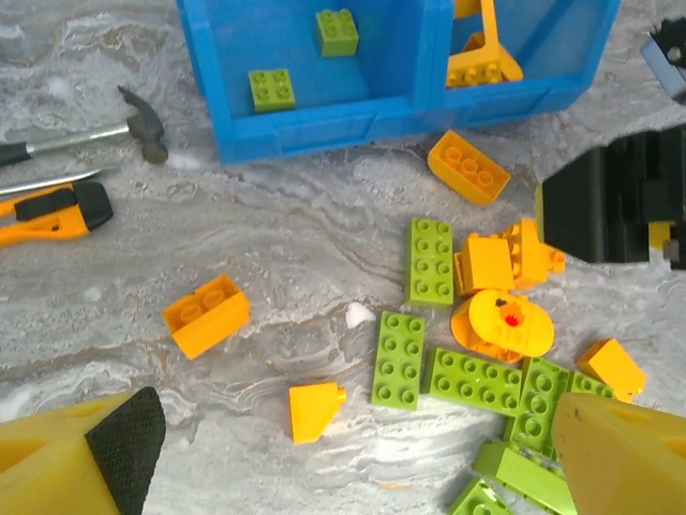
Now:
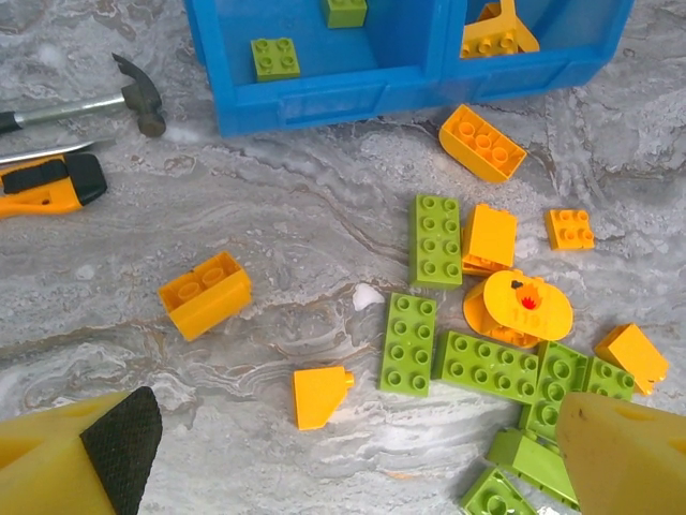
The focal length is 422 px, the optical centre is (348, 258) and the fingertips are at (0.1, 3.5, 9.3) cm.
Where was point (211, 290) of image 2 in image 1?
[212, 312]
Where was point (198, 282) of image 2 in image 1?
[200, 304]
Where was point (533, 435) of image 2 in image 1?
[516, 446]
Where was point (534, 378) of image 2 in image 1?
[517, 391]
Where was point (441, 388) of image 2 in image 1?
[429, 402]
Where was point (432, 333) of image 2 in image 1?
[421, 349]
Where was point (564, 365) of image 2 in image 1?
[546, 379]
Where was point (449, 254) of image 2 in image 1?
[441, 275]
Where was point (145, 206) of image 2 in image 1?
[149, 230]
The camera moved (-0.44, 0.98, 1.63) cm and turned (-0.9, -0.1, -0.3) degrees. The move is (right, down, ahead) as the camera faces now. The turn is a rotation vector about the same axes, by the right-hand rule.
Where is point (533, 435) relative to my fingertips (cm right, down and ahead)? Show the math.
Match in image 1: (516, 446)
Lens distortion: small
Corrected for the turn = (516, 446) rotated by (0.9, 0.1, 0.3) degrees = (515, 439)
Parallax in x = 515 - 533 = -18 px
Pixels from centre = 515 - 348 = 167 px
Depth = (focal length * move right - pixels from centre * move ahead) / parallax = (422 * (-0.44) - 167 * 1.63) / (-18) = (-185.68 - 272.21) / (-18) = -457.89 / (-18) = 25.4 cm
Right of the camera ~ 11.3 cm
Down from the camera ~ 10.8 cm
From the fingertips = (right, down, depth) - fingertips = (11.3, 10.8, 25.4) - (0.1, 3.5, 9.3) = (11.2, 7.3, 16.1) cm
Would the fingertips close on that exact spot? no
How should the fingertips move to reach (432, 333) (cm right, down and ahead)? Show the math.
Match in image 1: (421, 349)
Lens distortion: small
Corrected for the turn = (421, 349) rotated by (0.9, 0.1, 0.3) degrees = (421, 342)
Parallax in x = 421 - 432 = -11 px
Pixels from centre = 421 - 348 = 73 px
Depth = (focal length * move right - pixels from centre * move ahead) / parallax = (422 * (-0.44) - 73 * 1.63) / (-11) = (-185.68 - 118.99) / (-11) = -304.67 / (-11) = 27.7 cm
Right of the camera = (x - centre x) * depth / focal length = (432 - 348) * 27.7 / 422 = 5.5 cm
Down from the camera = (y - centre y) * depth / focal length = (333 - 258) * 27.7 / 422 = 4.9 cm
From the fingertips = (right, down, depth) - fingertips = (5.5, 4.9, 27.7) - (0.1, 3.5, 9.3) = (5.4, 1.4, 18.4) cm
Would the fingertips close on that exact spot? no
